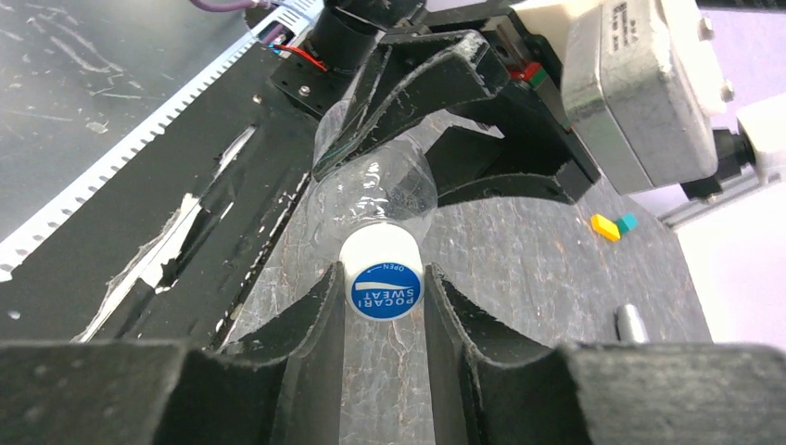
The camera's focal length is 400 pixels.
The bottle closer than 13 millimetres to the fingertips? Yes or no? Answer: no
